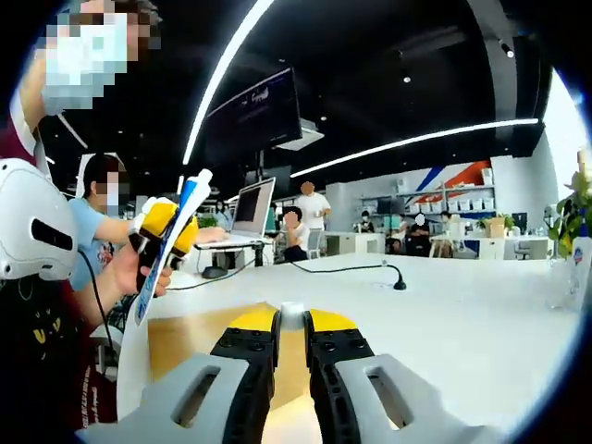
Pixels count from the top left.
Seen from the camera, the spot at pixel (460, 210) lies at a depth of 3.5 m.
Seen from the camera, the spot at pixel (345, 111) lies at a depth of 3.0 m.
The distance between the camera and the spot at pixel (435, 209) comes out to 4.1 m.
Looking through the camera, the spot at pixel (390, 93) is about 2.4 m away.
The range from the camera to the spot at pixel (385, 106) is 2.7 m.
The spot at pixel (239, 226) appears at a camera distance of 0.9 m.
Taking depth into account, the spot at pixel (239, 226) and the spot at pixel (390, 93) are 3.2 m apart.
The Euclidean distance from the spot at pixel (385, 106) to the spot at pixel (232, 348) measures 3.8 m.
